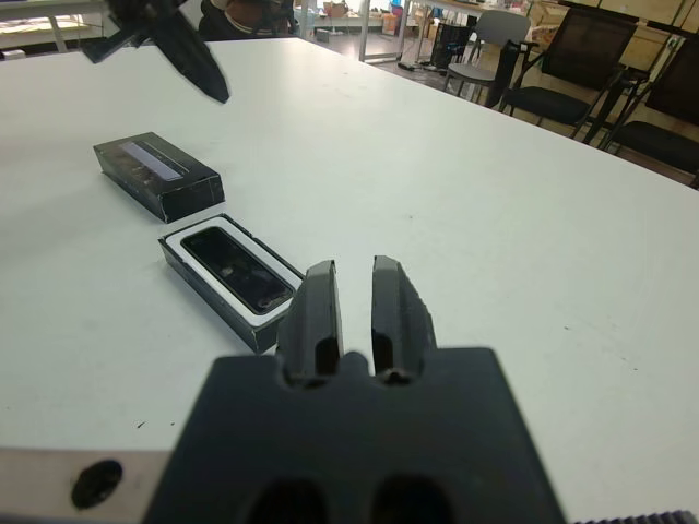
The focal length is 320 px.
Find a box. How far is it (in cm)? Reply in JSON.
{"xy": [217, 286], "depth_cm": 19.3}
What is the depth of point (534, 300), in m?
0.246
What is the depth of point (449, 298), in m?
0.238
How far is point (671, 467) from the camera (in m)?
0.167
